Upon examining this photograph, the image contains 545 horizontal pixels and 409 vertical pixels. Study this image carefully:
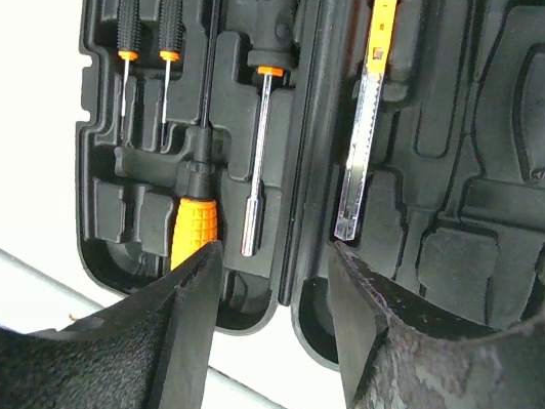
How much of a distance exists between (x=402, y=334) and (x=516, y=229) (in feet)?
0.50

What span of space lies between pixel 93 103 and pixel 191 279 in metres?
0.18

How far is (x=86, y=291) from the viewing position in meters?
0.31

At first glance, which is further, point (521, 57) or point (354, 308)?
point (521, 57)

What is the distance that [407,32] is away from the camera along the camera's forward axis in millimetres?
179

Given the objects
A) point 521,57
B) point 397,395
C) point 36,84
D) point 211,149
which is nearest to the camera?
point 397,395

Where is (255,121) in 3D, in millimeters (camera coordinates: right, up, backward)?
(-9, 45, -215)

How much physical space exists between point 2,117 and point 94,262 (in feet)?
0.52

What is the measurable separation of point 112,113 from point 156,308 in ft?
0.64

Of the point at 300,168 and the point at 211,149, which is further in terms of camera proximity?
the point at 211,149

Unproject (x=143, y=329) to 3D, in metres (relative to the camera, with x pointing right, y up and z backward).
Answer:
(-0.022, -0.022, -0.070)

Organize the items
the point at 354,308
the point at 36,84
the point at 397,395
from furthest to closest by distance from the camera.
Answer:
1. the point at 36,84
2. the point at 354,308
3. the point at 397,395

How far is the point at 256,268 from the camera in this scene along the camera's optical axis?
235 mm

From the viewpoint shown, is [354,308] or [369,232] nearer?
[354,308]

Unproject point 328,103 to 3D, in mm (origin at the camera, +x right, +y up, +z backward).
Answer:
(27, 49, -192)

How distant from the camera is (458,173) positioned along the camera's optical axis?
0.19 meters

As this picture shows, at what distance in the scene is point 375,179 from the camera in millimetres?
197

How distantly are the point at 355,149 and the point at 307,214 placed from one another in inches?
1.59

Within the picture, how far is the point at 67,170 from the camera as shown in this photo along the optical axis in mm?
303

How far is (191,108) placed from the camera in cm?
22.7

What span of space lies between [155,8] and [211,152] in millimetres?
88

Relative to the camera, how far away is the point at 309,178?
203 mm

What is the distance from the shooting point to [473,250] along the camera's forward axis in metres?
0.18
